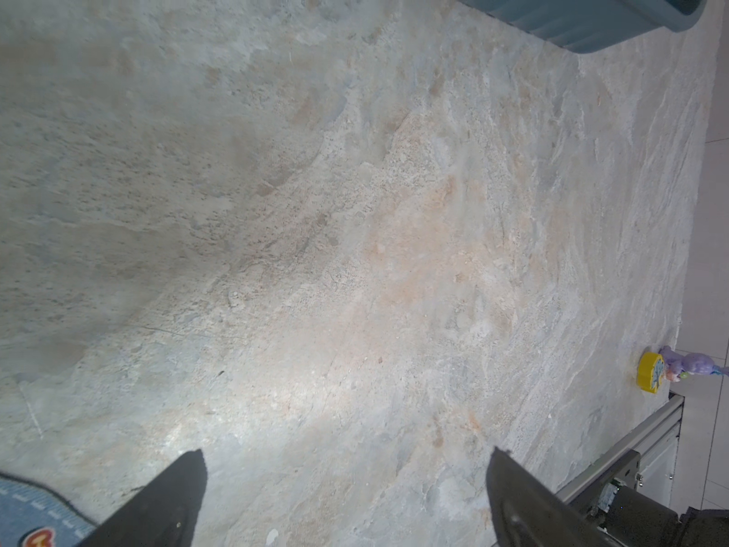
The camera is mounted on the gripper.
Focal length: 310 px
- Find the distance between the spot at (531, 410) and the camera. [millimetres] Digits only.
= 307
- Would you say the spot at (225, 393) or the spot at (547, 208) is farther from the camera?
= spot at (547, 208)
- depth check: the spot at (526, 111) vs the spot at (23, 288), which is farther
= spot at (526, 111)
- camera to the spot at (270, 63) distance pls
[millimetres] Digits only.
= 146
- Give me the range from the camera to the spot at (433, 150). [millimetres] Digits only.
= 205
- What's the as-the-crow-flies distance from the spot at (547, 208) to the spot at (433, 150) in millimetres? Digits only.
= 143
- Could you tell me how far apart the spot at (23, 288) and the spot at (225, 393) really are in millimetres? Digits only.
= 88
